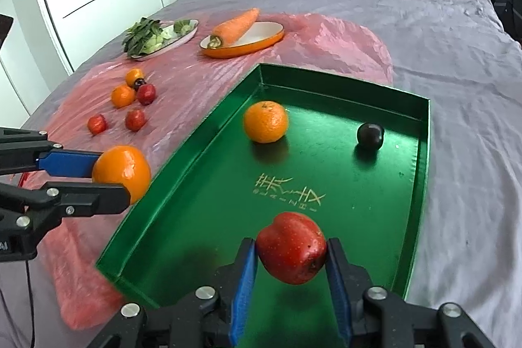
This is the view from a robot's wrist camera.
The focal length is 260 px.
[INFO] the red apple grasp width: 0.031 metres
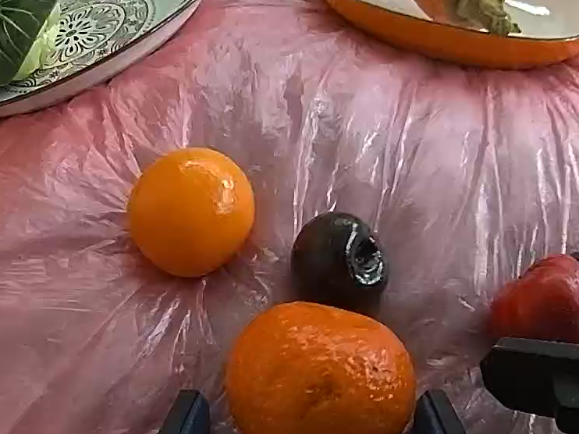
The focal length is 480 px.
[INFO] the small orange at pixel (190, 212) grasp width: 0.037 metres
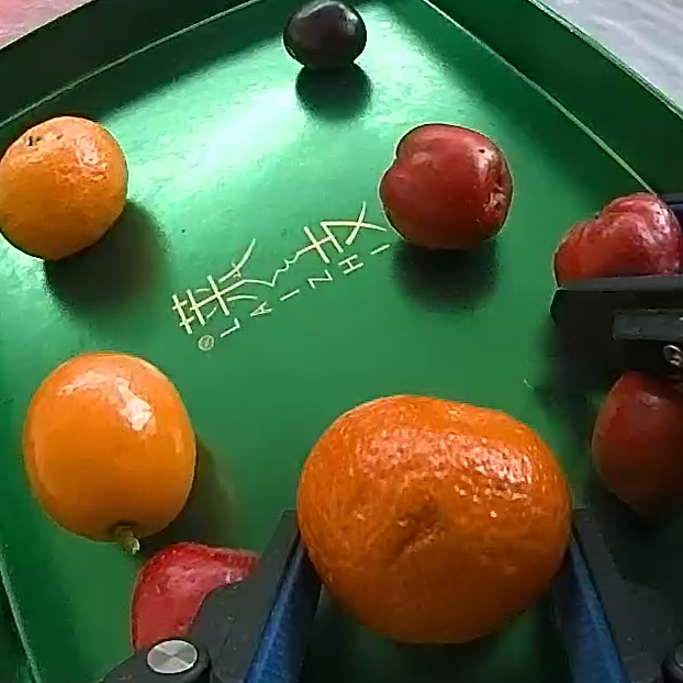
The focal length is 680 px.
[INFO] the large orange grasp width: 0.043 metres
